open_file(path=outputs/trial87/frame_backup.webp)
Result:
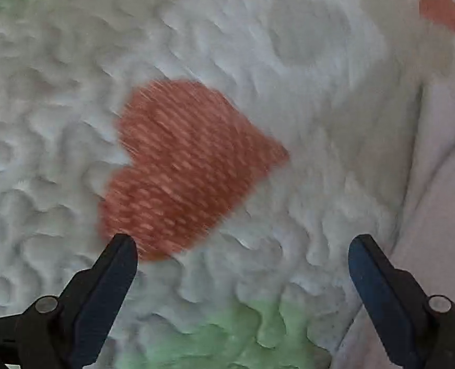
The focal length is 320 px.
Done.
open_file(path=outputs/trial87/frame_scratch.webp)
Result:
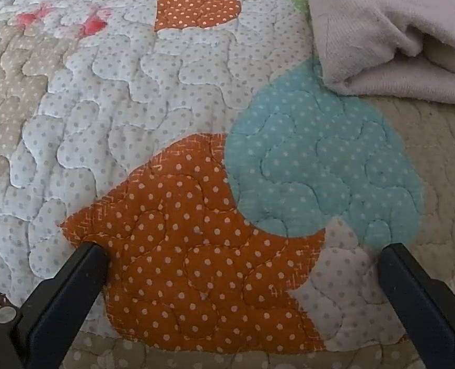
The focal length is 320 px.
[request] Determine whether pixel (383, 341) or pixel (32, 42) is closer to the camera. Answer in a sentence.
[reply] That would be pixel (383, 341).
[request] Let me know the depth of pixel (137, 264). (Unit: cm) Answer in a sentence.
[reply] I'd estimate 10.8 cm.
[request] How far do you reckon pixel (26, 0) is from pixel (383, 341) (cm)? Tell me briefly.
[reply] About 29.6 cm, straight-line.
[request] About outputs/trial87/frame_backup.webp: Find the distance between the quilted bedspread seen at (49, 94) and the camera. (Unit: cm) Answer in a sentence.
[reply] The camera is 13.6 cm from the quilted bedspread seen at (49, 94).
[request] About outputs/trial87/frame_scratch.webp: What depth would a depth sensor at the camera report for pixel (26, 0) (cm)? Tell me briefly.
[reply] Maybe 17.7 cm.
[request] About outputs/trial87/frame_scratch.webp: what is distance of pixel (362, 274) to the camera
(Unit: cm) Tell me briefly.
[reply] Approximately 10.7 cm.
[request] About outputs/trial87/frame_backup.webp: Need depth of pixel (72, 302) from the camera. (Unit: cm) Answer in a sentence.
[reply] I'd say 7.5 cm.
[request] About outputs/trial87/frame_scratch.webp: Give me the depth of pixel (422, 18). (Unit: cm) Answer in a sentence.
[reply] It's about 10.5 cm away.
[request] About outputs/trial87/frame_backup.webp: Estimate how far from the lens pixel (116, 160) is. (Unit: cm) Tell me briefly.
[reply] Maybe 13.5 cm.
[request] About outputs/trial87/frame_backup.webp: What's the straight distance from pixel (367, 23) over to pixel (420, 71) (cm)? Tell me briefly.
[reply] Roughly 5.5 cm in a straight line.
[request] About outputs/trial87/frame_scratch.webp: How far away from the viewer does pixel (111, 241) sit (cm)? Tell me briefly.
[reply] 11.0 cm, roughly.
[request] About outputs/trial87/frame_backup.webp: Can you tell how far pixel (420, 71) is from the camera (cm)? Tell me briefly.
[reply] Depth: 19.8 cm.
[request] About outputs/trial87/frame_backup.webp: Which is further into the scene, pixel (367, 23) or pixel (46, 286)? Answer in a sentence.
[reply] Pixel (367, 23) is deeper.
